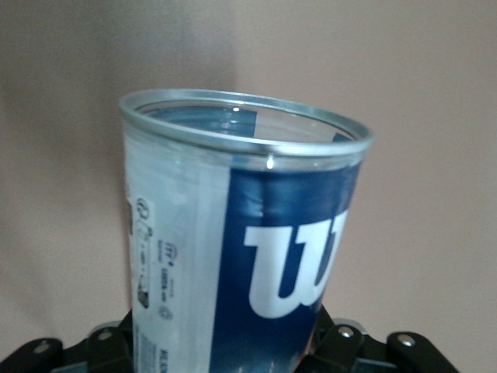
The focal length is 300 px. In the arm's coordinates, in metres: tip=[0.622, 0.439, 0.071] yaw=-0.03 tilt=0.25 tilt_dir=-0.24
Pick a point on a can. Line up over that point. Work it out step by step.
Can: pixel (233, 233)
Going straight down, the gripper lands at: (213, 252)
Offset right in the picture ≈ -0.012 m (measured parallel to the ground, though from here the point appears right of the landing spot)
Offset up in the picture ≈ 0.060 m
Picture right, in the arm's axes = (cos(yaw), sin(yaw)) = (cos(-0.03), sin(-0.03)) = (1.000, -0.030)
Picture up, in the arm's axes = (-sin(yaw), cos(yaw)) = (0.030, 1.000)
Move = offset right * picture right + offset up * picture up = -0.012 * (1.000, -0.030) + 0.060 * (0.030, 1.000) = (-0.010, 0.060) m
Goal = tip + move = (0.622, 0.439) + (-0.010, 0.060) = (0.612, 0.499) m
Length of the move = sqrt((-0.010)^2 + 0.060^2) = 0.061 m
Already lined up (within 0.02 m)? 0.061 >= 0.02, so no
